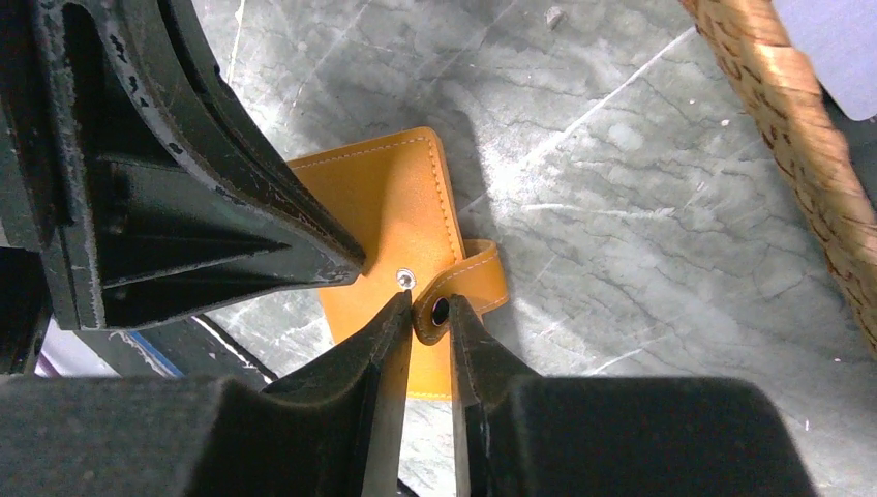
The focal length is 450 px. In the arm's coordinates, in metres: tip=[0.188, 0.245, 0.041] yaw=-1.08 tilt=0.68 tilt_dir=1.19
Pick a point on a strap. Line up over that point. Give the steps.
Strap: at (473, 279)
Where the gripper would land: (429, 302)
Offset right in the picture ≈ 0.010 m
Offset up in the picture ≈ 0.005 m
Picture right, in the arm's axes = (cos(yaw), sin(yaw)) = (cos(-1.08), sin(-1.08)) = (0.471, -0.882)
Picture up, in the arm's axes = (-sin(yaw), cos(yaw)) = (0.882, 0.471)
Move = offset right × picture right + offset up × picture up = 0.010 × (0.471, -0.882) + 0.005 × (0.882, 0.471) = (0.009, -0.006) m
Target = tip + move = (0.188, 0.245) + (0.009, -0.006) = (0.197, 0.239) m
Distance to move = √(0.009² + (-0.006)²) = 0.011 m
Lined up before moving (within 0.02 m)? 0.011 < 0.02, so yes
